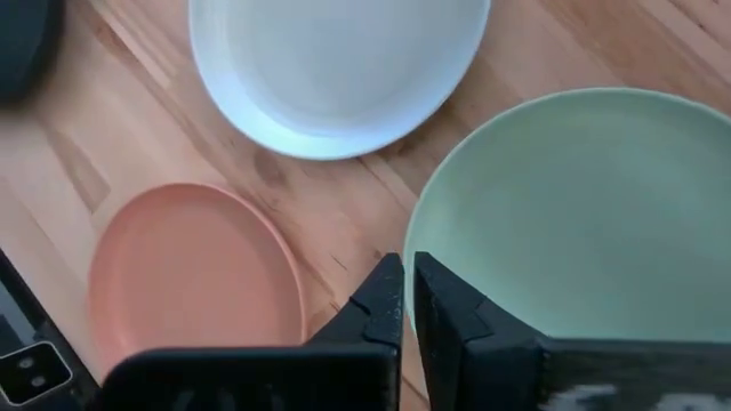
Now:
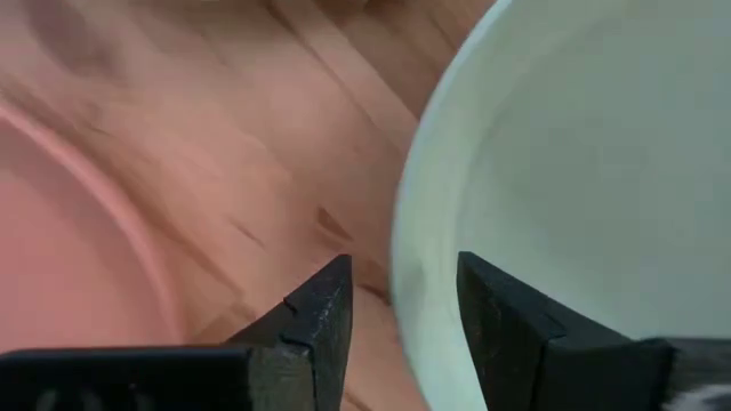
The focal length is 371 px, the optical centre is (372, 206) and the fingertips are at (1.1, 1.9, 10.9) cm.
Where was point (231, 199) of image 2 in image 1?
[331, 244]
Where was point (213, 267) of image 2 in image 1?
[320, 279]
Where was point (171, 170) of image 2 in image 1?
[306, 229]
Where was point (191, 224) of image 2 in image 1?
[312, 256]
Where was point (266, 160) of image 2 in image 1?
[350, 225]
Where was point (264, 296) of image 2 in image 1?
[344, 297]
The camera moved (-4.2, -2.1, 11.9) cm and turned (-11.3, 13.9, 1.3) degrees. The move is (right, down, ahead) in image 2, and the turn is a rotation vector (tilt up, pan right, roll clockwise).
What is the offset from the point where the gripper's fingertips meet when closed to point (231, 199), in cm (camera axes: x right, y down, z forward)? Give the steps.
Match in image 1: (331, 244)
Lens distortion: small
With the camera's turn undone = (331, 244) rotated by (11.3, -13.9, -1.3) degrees = (235, 172)
Disparity in y = 172 - 199 = -27 px
Pixels from centre = 172 - 206 = -34 px
Depth = (focal length · move down - pixels from centre · move ahead) / disparity = (371 · (-2.1) - (-34) · 11.9) / (-27) = (-779.1 - (-404.6)) / (-27) = -374.5 / (-27) = 13.9 cm
Right of the camera = (x - centre x) · depth / focal length = (231 - 372) · 13.9 / 371 = -5.3 cm
Down from the camera = (y - centre y) · depth / focal length = (199 - 206) · 13.9 / 371 = -0.3 cm
From the fingertips = (right, down, depth) - fingertips = (-5.3, -0.3, 13.9) - (1.1, 1.9, 10.9) = (-6.4, -2.2, 3.0) cm
Is that point where the fingertips would close? no
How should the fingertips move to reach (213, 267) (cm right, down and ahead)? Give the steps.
Match in image 1: (320, 279)
Lens distortion: small
With the camera's turn undone = (320, 279) rotated by (11.3, -13.9, -1.3) degrees = (226, 209)
Disparity in y = 209 - 267 = -58 px
Pixels from centre = 209 - 206 = 3 px
Depth = (focal length · move down - pixels from centre · move ahead) / disparity = (371 · (-2.1) - 3 · 11.9) / (-58) = (-779.1 - 35.7) / (-58) = -814.8 / (-58) = 14.0 cm
Right of the camera = (x - centre x) · depth / focal length = (213 - 372) · 14.0 / 371 = -6.0 cm
Down from the camera = (y - centre y) · depth / focal length = (267 - 206) · 14.0 / 371 = 2.3 cm
From the fingertips = (right, down, depth) - fingertips = (-6.0, 2.3, 14.0) - (1.1, 1.9, 10.9) = (-7.1, 0.4, 3.1) cm
Is that point where the fingertips would close? no
